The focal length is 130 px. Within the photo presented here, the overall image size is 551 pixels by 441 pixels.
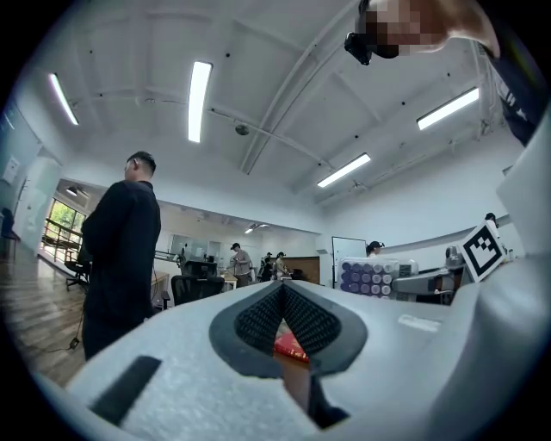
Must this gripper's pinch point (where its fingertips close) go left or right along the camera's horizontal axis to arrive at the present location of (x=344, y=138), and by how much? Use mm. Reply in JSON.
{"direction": "right", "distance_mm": 1297}

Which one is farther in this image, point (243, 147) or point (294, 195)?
point (294, 195)

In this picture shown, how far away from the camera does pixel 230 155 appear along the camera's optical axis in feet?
9.48

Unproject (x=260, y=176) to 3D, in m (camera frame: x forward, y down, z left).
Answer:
(3.475, -1.197, 0.488)

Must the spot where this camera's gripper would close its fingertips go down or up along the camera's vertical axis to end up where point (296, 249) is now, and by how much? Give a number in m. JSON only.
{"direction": "down", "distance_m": 1.211}

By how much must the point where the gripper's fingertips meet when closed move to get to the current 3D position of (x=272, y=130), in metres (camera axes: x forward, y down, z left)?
(1.957, -1.650, 0.108)

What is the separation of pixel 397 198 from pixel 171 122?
207.97 inches

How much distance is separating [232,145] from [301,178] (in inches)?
78.82

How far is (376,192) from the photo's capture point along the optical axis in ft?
9.39

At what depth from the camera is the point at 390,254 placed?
2368 mm

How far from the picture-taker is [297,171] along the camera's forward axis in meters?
3.30

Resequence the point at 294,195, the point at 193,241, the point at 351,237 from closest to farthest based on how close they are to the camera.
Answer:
the point at 351,237, the point at 294,195, the point at 193,241

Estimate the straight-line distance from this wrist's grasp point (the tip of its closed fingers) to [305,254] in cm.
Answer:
504.4

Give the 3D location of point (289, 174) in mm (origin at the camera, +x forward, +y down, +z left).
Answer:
(3418, -1224, -316)

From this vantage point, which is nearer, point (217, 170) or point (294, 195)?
point (217, 170)

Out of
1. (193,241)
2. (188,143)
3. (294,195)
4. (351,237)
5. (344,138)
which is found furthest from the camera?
(193,241)

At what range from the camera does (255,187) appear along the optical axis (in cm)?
331.5

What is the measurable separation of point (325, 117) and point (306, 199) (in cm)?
252.2

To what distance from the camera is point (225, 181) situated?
2.96 m

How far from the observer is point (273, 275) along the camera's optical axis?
4.31 m

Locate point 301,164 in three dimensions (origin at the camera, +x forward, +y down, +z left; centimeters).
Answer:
(301.1, -135.3, -57.9)

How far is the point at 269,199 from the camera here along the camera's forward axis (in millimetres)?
3449

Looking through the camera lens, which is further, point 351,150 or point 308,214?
point 308,214

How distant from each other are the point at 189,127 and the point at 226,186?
1.64 m

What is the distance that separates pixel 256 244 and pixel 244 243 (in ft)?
1.93

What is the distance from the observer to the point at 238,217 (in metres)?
2.93

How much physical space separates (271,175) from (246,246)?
3.38 m
